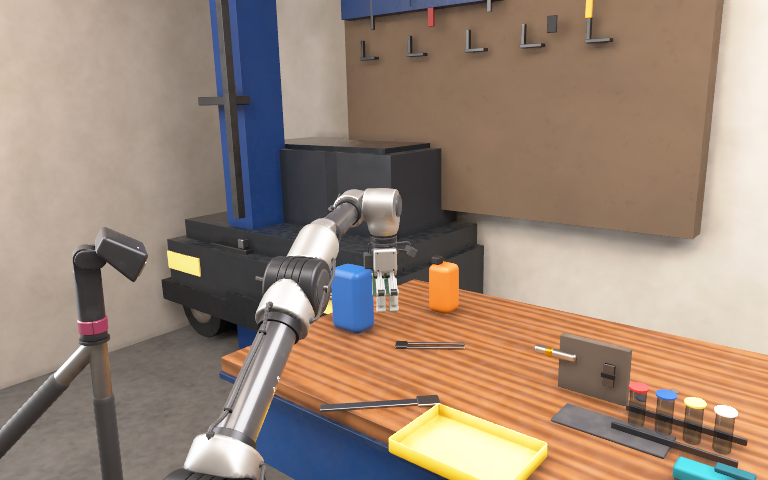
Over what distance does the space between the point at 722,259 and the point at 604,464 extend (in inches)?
78.27

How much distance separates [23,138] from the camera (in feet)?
11.307

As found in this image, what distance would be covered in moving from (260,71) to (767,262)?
2.852 m

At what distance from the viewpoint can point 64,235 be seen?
369.2 cm

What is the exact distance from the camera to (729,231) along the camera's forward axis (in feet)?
9.228

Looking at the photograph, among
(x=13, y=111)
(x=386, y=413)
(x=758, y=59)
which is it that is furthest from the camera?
(x=13, y=111)

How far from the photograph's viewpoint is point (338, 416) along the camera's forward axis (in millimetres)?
1549

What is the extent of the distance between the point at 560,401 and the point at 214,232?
9.287 ft

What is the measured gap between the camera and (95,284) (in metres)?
1.035

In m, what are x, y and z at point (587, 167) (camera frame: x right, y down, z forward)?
(1.025, -0.365, 3.013)

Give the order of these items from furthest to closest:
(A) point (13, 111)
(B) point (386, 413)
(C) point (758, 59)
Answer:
(A) point (13, 111)
(C) point (758, 59)
(B) point (386, 413)

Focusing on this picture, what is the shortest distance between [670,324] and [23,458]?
324.2 centimetres

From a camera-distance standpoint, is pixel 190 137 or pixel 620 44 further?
pixel 190 137

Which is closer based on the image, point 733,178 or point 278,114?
point 733,178

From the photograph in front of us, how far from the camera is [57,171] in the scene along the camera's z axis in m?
3.612

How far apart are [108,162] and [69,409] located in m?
1.535

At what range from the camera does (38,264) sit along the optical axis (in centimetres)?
359.8

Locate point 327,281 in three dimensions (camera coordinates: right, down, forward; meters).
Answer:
(-0.106, 0.078, 1.121)

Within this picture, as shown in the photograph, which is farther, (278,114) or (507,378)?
(278,114)

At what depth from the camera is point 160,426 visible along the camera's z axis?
3.084 m

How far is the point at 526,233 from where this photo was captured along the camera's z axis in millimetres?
3492

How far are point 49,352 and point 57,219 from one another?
0.831 metres

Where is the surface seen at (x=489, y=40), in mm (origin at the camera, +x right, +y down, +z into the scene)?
(568, -1074, 3220)
